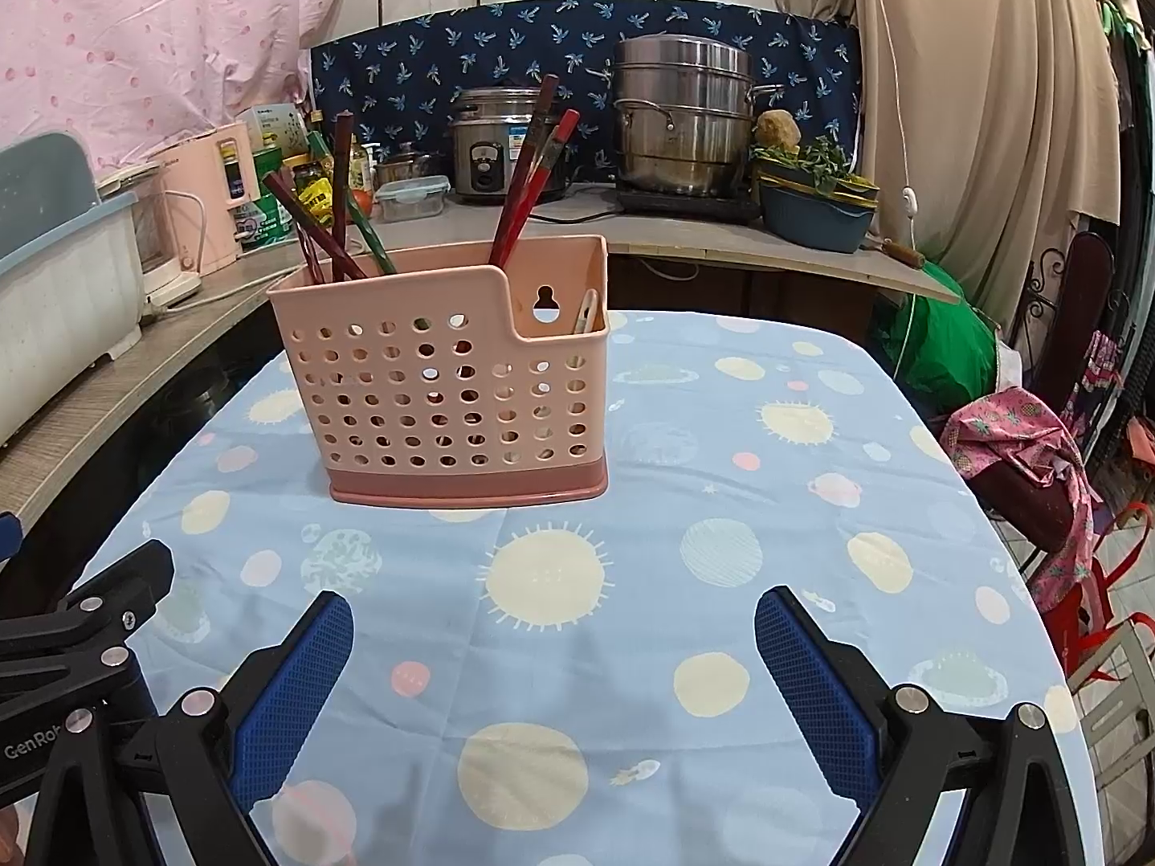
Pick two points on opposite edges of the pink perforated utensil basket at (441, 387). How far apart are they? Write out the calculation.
True size ≈ 15.9 cm
Edge pixels: (435, 245), (455, 507)
Size in the image = √((455 - 435)² + (507 - 245)²) = 263 px
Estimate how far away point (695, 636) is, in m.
0.22
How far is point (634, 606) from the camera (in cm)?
23.9
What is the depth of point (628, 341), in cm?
47.2
